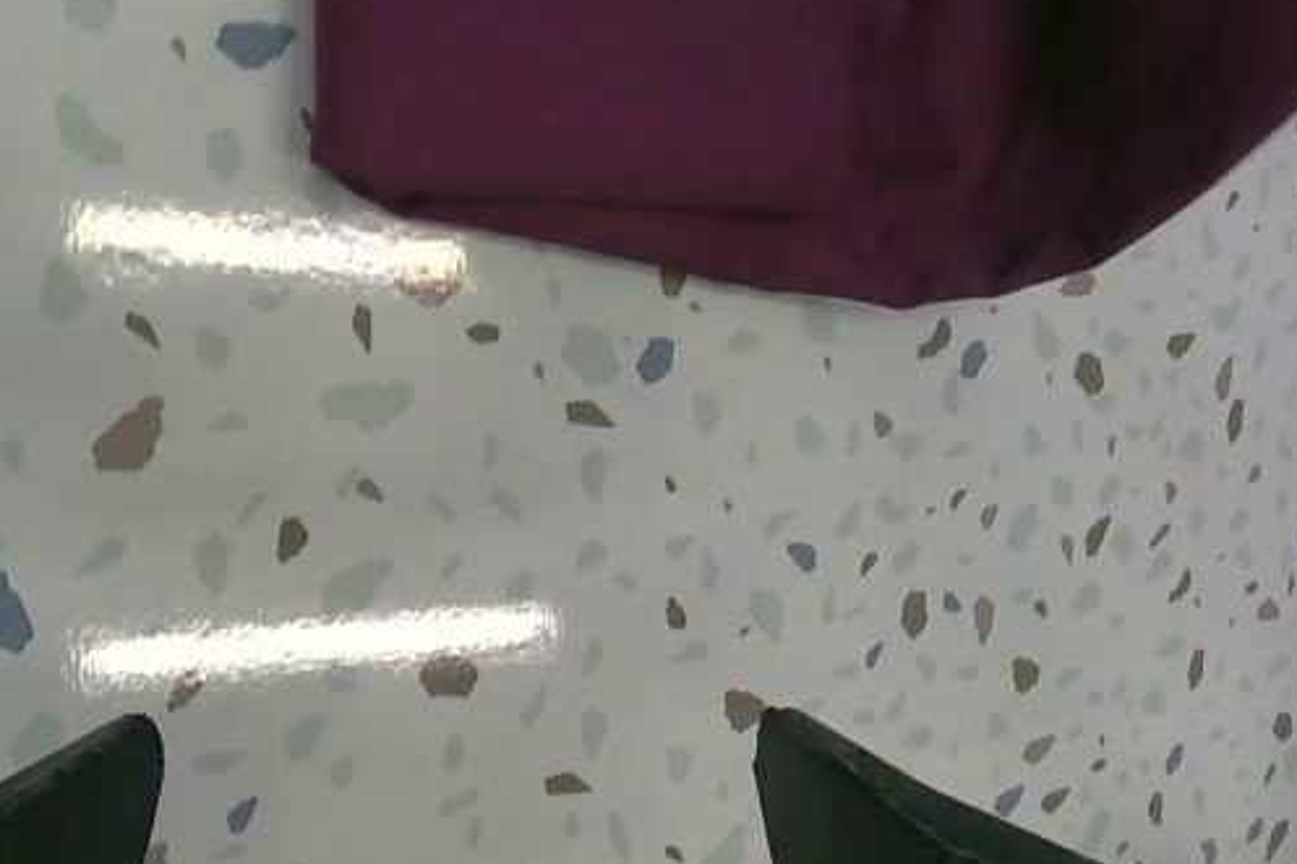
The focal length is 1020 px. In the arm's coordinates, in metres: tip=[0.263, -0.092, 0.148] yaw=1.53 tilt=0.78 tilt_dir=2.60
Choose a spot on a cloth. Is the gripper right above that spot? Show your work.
Cloth: pixel (896, 113)
Where the gripper would land: (251, 560)
Gap right in the image: about 0.200 m
Gap up in the image: about 0.132 m
Image right, in the arm's axes = (cos(yaw), sin(yaw)) = (cos(1.53), sin(1.53)) = (0.041, 0.999)
Image up, in the arm's axes = (-sin(yaw), cos(yaw)) = (-0.999, 0.041)
Move = gap right * image right + gap up * image up = 0.200 * (0.041, 0.999) + 0.132 * (-0.999, 0.041) = (-0.124, 0.205) m
Goal = tip + move = (0.263, -0.092) + (-0.124, 0.205) = (0.139, 0.113) m
Distance to move = sqrt((-0.124)^2 + 0.205^2) = 0.240 m
Lined up (within 0.02 m)? 0.240 >= 0.02, so no
